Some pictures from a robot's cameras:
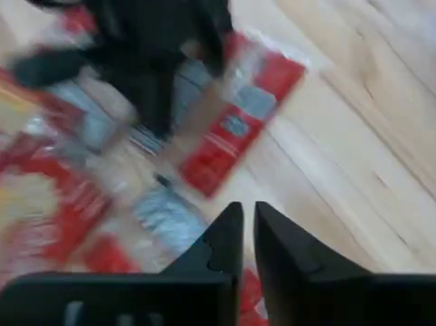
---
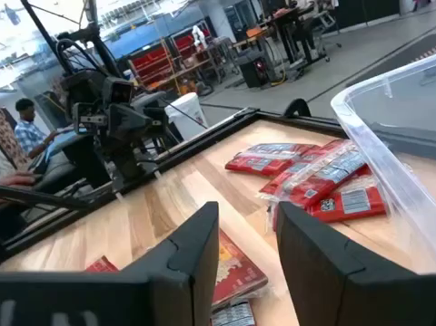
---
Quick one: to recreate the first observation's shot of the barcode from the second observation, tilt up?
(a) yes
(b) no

b

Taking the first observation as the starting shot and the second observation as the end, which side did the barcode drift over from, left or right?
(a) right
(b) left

b

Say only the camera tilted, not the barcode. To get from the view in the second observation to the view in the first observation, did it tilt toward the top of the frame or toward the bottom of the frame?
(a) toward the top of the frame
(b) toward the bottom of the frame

b

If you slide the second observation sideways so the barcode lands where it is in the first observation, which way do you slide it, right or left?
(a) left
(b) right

a

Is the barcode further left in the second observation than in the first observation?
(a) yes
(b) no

b

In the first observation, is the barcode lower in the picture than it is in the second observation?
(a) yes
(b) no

b

